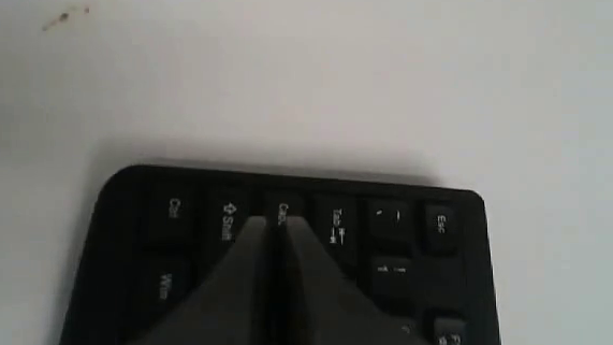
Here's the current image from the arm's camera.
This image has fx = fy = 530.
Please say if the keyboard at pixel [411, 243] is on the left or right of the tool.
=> right
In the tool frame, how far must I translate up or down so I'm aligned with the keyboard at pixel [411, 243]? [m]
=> 0.027 m down
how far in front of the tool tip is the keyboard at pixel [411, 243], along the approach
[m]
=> 0.059 m
